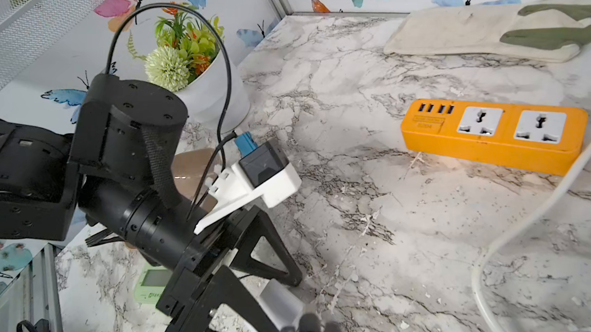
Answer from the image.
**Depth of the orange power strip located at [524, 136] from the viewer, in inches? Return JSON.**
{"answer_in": 11.2}

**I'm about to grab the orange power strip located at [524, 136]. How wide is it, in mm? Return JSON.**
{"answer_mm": 56}

